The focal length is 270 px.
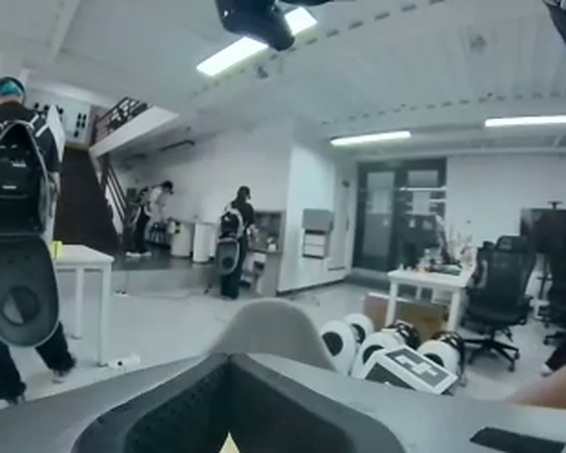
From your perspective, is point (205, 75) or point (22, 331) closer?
point (22, 331)

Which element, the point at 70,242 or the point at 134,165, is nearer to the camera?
the point at 70,242

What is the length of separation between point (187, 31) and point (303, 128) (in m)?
2.503

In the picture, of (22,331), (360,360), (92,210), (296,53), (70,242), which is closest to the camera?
(22,331)

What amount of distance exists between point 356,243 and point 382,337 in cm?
431.5

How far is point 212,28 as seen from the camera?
2206 millimetres

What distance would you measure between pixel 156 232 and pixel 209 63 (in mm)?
4344

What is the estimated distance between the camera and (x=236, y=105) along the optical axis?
3945mm

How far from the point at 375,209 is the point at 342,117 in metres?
2.234

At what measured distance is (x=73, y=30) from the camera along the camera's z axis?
1.878 metres

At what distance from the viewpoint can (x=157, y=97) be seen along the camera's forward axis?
3297 mm

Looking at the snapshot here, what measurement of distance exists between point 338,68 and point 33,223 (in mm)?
3226

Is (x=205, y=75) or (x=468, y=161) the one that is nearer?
(x=205, y=75)

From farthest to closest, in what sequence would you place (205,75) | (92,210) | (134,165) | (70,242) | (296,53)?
(134,165) > (92,210) > (70,242) > (205,75) > (296,53)

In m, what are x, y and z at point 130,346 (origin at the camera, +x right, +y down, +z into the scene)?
(-1.148, 0.954, 1.840)

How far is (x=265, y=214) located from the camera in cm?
426.7

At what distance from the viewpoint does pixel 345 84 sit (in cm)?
330.6

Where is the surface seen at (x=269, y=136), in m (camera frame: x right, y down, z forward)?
(-0.191, -1.458, 4.355)

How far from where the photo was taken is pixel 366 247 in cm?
589.9

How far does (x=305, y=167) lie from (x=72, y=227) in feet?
14.023

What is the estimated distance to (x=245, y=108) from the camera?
160.08 inches

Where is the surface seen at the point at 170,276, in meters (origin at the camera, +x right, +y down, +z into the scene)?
(-1.574, 0.732, 3.678)

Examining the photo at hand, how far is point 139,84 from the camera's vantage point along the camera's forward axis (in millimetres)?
3044
